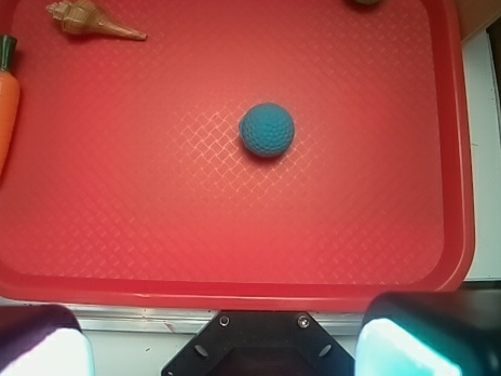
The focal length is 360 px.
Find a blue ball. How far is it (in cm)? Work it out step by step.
Location: (267, 130)
Opposite edges: (240, 130), (295, 130)
Span in pixels = 295 - 240 = 55 px
Real span ~ 4.1 cm
Depth = focal length * real span / span in pixels = 360 * 4.1 / 55 = 26.8 cm
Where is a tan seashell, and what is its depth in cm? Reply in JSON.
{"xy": [87, 21], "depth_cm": 29.7}
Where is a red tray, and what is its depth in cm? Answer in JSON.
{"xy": [152, 236], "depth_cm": 28.9}
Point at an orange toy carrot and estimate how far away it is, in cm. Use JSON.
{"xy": [0, 112], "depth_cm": 28.6}
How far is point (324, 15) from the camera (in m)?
0.30
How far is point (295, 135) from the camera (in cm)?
29.5
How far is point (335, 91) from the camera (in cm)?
29.8
